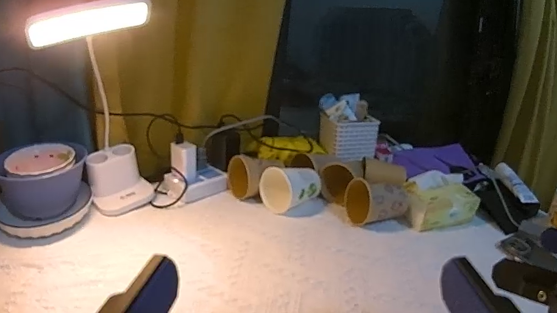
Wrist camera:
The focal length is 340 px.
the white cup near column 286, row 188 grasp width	6cm
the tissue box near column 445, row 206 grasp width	7cm
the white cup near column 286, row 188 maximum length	10cm
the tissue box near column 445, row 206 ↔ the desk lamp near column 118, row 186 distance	53cm
